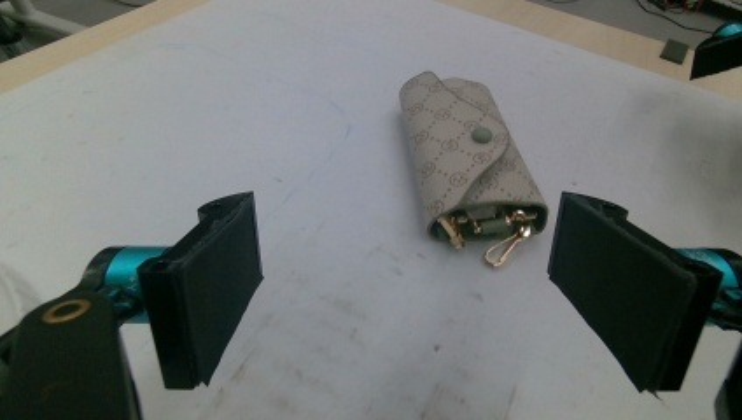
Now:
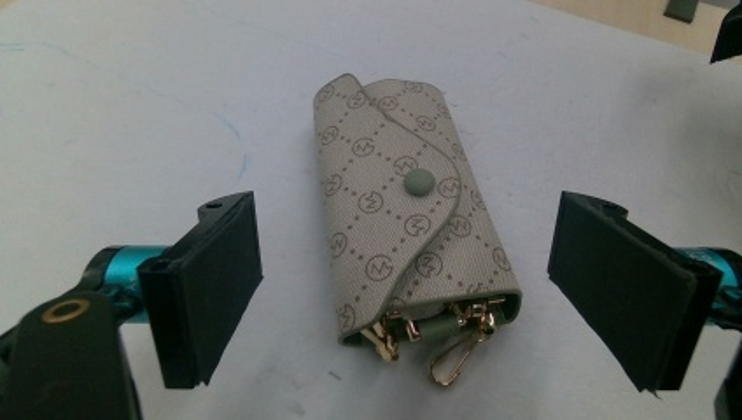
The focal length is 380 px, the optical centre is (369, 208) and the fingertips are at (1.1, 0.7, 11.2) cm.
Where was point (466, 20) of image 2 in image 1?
[504, 48]
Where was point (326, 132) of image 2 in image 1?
[413, 107]
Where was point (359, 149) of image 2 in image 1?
[440, 116]
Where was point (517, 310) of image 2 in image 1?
[544, 224]
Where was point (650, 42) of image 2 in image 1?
[646, 73]
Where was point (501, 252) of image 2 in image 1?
[534, 184]
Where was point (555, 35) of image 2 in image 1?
[573, 63]
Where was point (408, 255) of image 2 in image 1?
[476, 173]
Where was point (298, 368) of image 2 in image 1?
[396, 249]
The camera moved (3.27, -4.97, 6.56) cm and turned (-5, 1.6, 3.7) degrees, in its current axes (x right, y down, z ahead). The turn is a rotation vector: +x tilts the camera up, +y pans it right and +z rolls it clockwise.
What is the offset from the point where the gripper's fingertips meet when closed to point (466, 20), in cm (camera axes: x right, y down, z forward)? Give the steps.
Match in image 1: (504, 48)
Lens distortion: small
Without the rotation = (504, 48) rotated by (5, -1.6, -3.7) degrees = (486, 1)
Disparity in x = 486 - 466 = 20 px
Pixels from centre = 486 - 369 = 117 px
Depth = (focal length × move right - pixels from centre × move ahead) / disparity = (380 × 3.27 - 117 × 6.56) / 20 = (1242.6 - 767.52) / 20 = 475.08 / 20 = 23.8 cm
Right of the camera = (x - centre x) × depth / focal length = (466 - 369) × 23.8 / 380 = 6.1 cm
Down from the camera = (y - centre y) × depth / focal length = (20 - 208) × 23.8 / 380 = -11.8 cm
From the fingertips = (right, down, depth) - fingertips = (6.1, -11.8, 23.8) - (1.1, 0.7, 11.2) = (5.0, -12.5, 12.6) cm
Would closing now pinch that exact spot? no
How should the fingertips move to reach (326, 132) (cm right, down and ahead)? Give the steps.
Match in image 1: (413, 107)
Lens distortion: small
Without the rotation = (413, 107) rotated by (5, -1.6, -3.7) degrees = (396, 69)
Disparity in x = 396 - 326 = 70 px
Pixels from centre = 396 - 369 = 27 px
Depth = (focal length × move right - pixels from centre × move ahead) / disparity = (380 × 3.27 - 27 × 6.56) / 70 = (1242.6 - 177.12) / 70 = 1065.48 / 70 = 15.2 cm
Right of the camera = (x - centre x) × depth / focal length = (326 - 369) × 15.2 / 380 = -1.7 cm
Down from the camera = (y - centre y) × depth / focal length = (132 - 208) × 15.2 / 380 = -3.0 cm
From the fingertips = (right, down, depth) - fingertips = (-1.7, -3.0, 15.2) - (1.1, 0.7, 11.2) = (-2.8, -3.7, 4.0) cm
Would closing now pinch that exact spot? no
